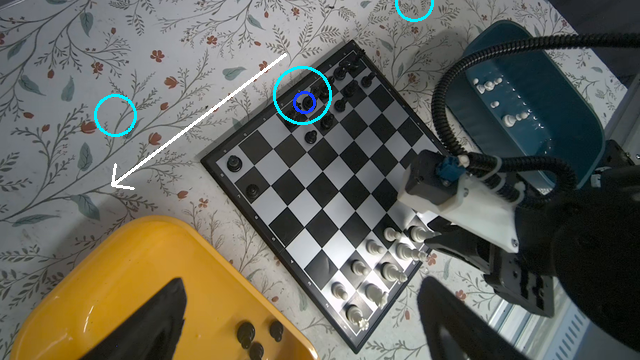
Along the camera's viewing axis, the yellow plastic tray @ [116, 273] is 0.255 metres out.
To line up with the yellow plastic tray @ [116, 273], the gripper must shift left.
